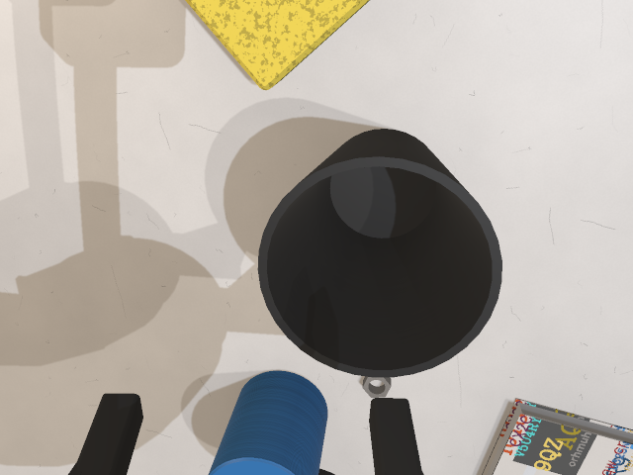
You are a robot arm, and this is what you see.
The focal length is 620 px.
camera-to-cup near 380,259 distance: 27.4 cm
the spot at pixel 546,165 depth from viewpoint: 27.4 cm
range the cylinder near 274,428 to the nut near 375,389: 6.4 cm
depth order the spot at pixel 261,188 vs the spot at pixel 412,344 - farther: the spot at pixel 261,188
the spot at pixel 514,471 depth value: 32.0 cm
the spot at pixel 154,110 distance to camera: 28.5 cm
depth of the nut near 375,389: 32.4 cm
